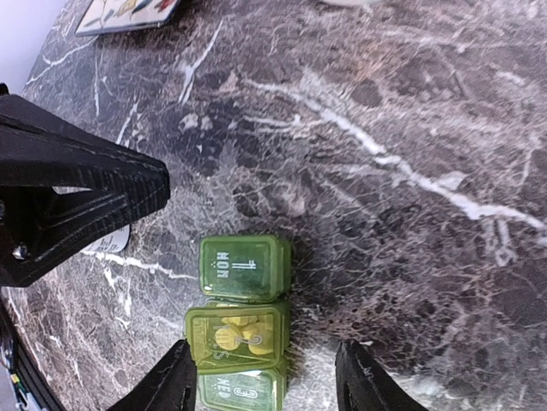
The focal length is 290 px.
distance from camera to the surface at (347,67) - 0.141 m
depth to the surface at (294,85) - 0.153 m
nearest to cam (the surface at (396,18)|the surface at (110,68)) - The surface at (396,18)
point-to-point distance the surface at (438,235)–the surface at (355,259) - 0.039 m
